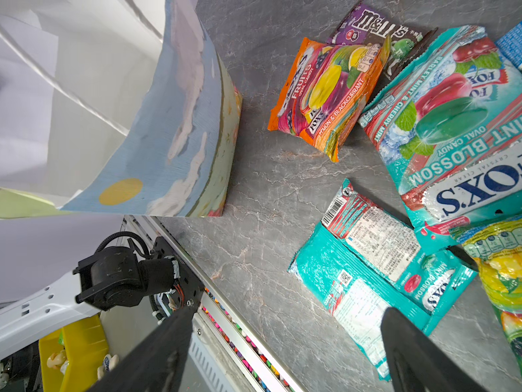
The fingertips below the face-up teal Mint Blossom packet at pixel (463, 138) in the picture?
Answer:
Yes.
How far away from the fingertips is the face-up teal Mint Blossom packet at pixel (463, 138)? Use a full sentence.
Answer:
The straight-line distance between the gripper tips and the face-up teal Mint Blossom packet at pixel (463, 138) is 20.4 cm.
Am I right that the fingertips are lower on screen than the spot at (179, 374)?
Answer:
No.
